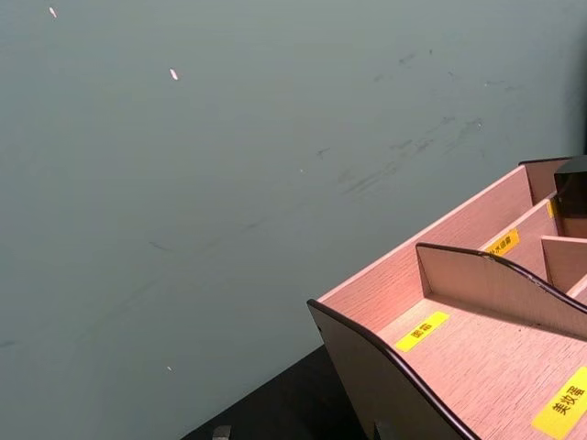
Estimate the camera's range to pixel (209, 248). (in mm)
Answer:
approximately 399 mm
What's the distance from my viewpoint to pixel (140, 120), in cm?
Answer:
approximately 35.2 cm
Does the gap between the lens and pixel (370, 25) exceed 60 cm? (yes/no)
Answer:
no
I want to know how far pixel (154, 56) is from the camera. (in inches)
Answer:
approximately 13.6 in
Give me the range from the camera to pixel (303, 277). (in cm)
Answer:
approximately 44.7 cm
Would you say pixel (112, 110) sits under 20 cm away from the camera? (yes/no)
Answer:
no
